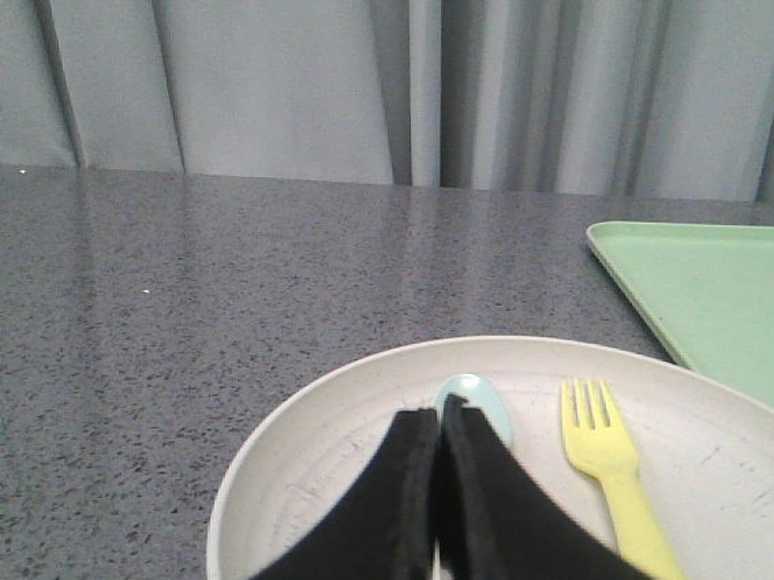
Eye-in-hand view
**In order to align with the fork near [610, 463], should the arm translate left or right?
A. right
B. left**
A. right

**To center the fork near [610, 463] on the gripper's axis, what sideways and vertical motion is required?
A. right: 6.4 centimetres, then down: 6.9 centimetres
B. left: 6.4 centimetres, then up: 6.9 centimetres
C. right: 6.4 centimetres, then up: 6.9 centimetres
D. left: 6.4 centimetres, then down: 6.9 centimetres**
A. right: 6.4 centimetres, then down: 6.9 centimetres

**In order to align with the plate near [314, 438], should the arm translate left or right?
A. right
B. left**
B. left

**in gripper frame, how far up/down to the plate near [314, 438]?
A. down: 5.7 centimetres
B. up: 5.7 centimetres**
A. down: 5.7 centimetres

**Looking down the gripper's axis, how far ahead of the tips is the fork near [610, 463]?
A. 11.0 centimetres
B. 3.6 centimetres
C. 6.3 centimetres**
A. 11.0 centimetres

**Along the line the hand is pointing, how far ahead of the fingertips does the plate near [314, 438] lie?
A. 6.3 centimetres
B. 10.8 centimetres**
B. 10.8 centimetres

